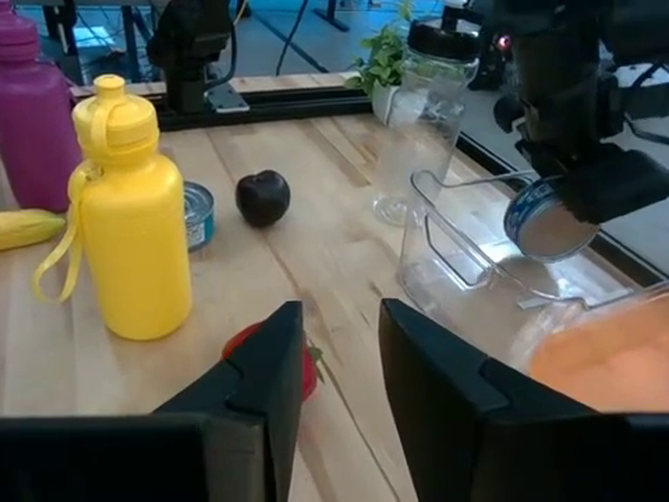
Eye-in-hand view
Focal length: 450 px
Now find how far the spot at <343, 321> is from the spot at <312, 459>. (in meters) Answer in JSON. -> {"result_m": 0.126}
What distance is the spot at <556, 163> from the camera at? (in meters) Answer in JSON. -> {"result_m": 0.386}
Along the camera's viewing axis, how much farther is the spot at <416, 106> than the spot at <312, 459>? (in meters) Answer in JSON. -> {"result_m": 0.136}
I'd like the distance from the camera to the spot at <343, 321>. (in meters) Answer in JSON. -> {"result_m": 0.396}
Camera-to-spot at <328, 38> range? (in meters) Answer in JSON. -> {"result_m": 4.198}
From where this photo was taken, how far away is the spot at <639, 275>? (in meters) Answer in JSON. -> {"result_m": 0.492}
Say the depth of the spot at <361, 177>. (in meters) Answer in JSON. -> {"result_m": 0.593}
